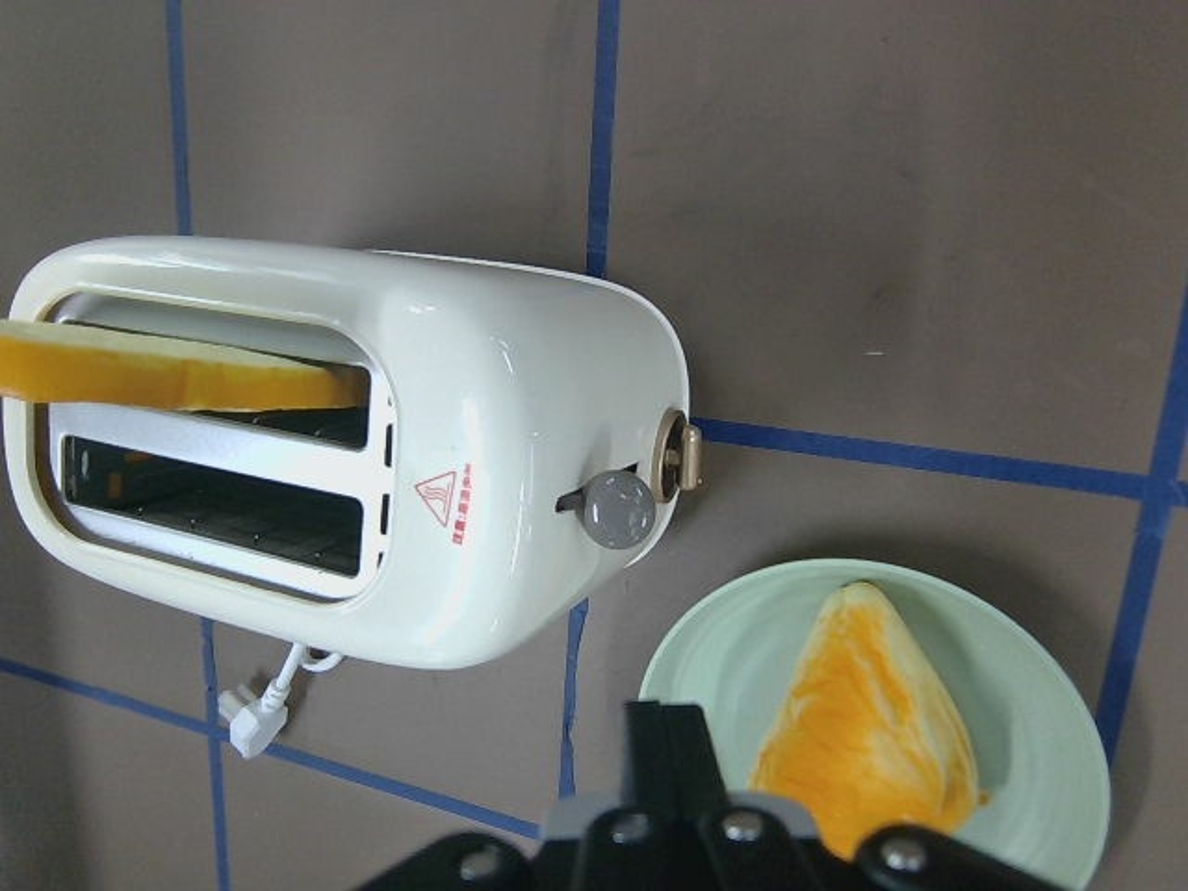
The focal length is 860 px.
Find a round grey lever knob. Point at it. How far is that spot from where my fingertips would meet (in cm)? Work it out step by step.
Where the fingertips would meet: pixel (662, 762), depth ~ 16.0 cm
Round grey lever knob: pixel (617, 500), depth ~ 26.0 cm
Ahead = object depth - fingertip depth = 26.0 - 16.0 = 10.0 cm
Right of the fingertips ~ -0.7 cm
Down from the fingertips ~ -4.2 cm
Distance = sqrt(ahead**2 + right**2 + down**2) = sqrt(10.0**2 + (-0.7)**2 + (-4.2)**2) = 10.9 cm
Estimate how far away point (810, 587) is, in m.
0.385
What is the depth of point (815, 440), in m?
0.380
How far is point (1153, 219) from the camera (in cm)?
31.9
